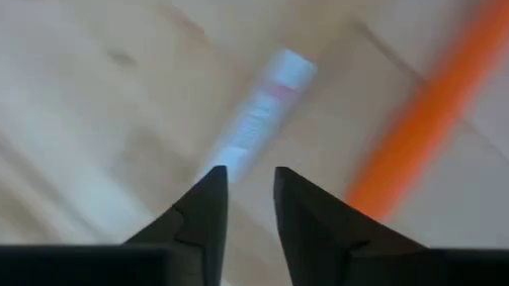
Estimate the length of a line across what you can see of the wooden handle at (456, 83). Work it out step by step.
Physical span ≈ 1.5 cm
Edges: (439, 71), (473, 96)
Span in the image = √((473 − 439)² + (96 − 71)²) = 42 px
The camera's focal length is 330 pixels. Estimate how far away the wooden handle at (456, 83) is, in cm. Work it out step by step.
Depth = focal length × physical span / span in the image = 330 × 1.5 / 42 = 11.8 cm
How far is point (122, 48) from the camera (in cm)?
14.5
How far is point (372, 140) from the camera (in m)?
0.130
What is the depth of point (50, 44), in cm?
15.4
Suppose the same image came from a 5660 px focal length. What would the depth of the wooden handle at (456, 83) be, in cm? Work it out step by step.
Depth = focal length × physical span / span in the image = 5660 × 1.5 / 42 = 202.1 cm
